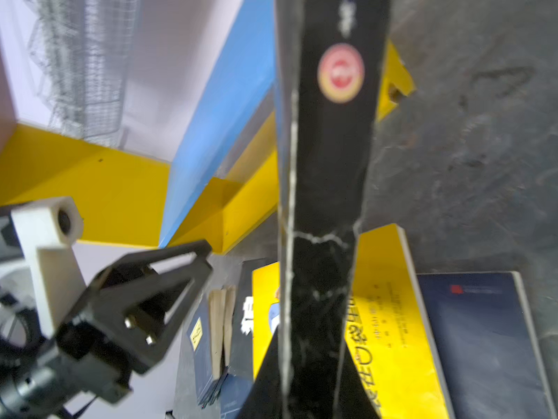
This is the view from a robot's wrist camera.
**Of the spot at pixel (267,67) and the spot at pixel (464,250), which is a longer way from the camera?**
The spot at pixel (267,67).

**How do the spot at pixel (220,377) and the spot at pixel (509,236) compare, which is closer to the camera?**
The spot at pixel (509,236).

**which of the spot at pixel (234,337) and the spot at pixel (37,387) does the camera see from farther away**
The spot at pixel (234,337).

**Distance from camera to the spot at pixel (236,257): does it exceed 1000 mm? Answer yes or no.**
No.

